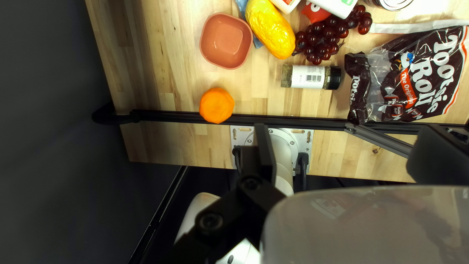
A gripper closing on the orange at (217, 101) needs an opening of about 6.8 cm.
Width-wise, the pink bowl at (227, 33) comes in at 9.6 cm.
The spice jar at (302, 76) measures 4.1 cm across.
